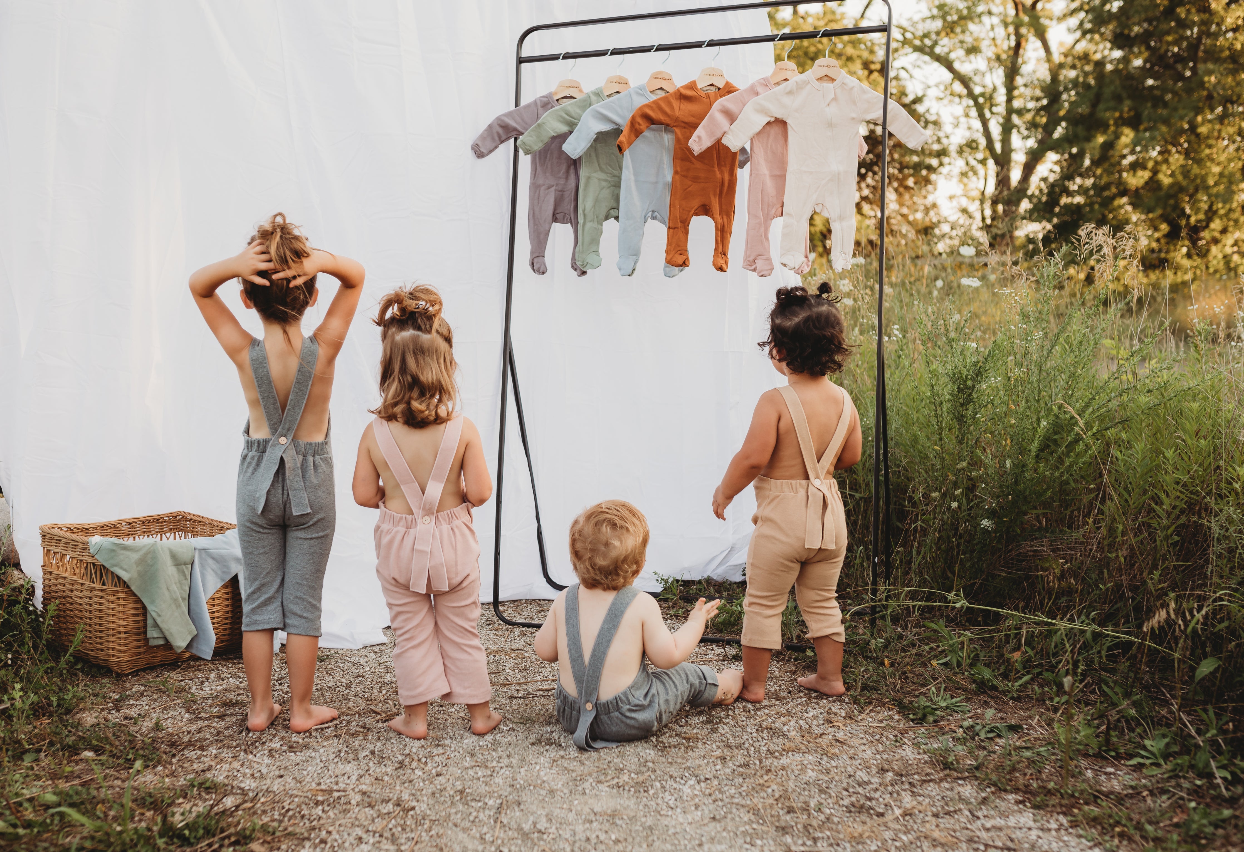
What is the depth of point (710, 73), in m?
3.12
